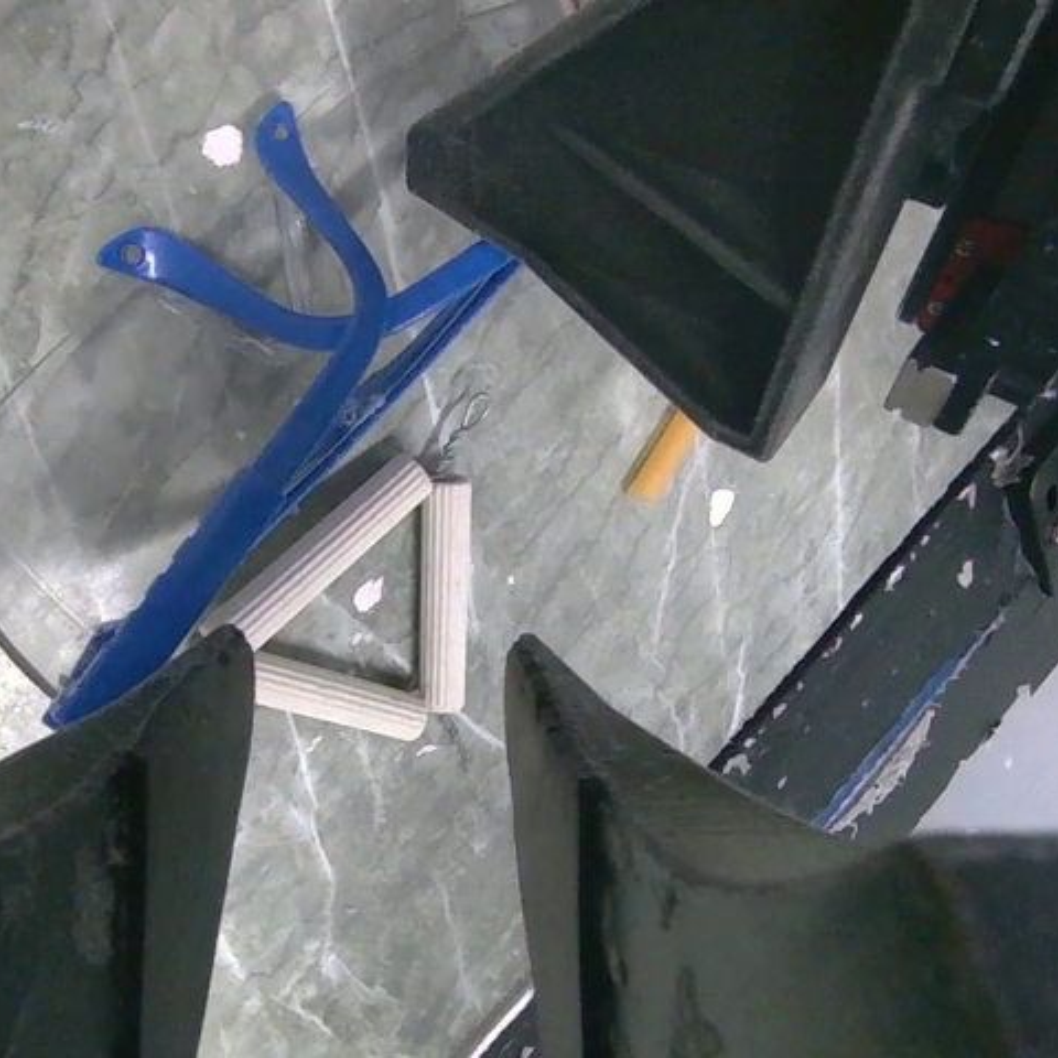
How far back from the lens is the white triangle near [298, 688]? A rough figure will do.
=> about 20cm
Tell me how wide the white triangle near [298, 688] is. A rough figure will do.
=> about 5cm
